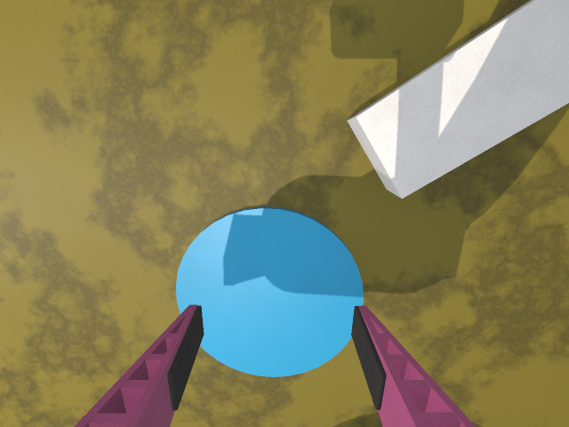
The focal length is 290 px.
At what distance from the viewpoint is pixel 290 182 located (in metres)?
0.139

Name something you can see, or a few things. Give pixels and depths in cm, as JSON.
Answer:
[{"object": "block", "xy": [469, 98], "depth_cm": 10.5}, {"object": "coaster", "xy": [270, 291], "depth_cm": 15.0}]

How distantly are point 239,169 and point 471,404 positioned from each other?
18.8 cm

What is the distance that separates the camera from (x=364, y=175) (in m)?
0.136

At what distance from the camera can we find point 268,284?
149mm

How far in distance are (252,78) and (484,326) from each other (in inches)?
6.81

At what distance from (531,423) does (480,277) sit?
10.3 cm

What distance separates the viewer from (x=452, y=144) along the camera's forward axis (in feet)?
0.360

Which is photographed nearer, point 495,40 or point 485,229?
point 495,40

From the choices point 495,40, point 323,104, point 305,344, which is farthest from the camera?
point 305,344

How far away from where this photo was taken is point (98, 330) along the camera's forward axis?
0.550 feet

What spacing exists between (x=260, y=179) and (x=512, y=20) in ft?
0.365

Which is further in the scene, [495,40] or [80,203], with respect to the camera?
[80,203]

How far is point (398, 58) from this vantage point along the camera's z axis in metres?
0.123

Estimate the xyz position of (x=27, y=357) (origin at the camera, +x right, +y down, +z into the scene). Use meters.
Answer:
(-0.158, 0.088, 0.176)

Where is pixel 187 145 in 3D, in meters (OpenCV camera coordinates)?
(-0.047, -0.033, 0.137)

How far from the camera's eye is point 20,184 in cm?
14.7

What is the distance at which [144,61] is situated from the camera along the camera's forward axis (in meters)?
0.129
